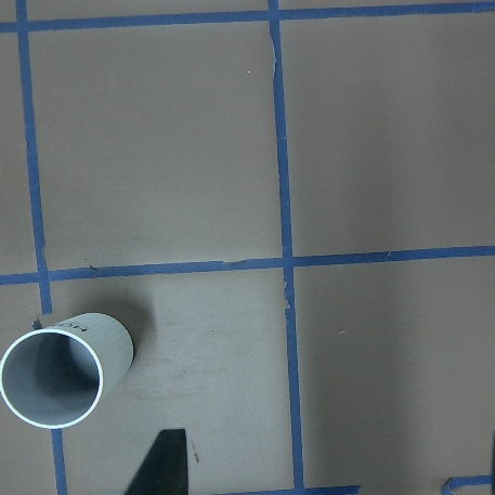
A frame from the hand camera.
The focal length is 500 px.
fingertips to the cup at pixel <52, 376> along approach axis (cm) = 30.2
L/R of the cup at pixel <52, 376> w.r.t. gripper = left
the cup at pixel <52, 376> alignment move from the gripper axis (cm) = 24.5 left, then 8.5 down
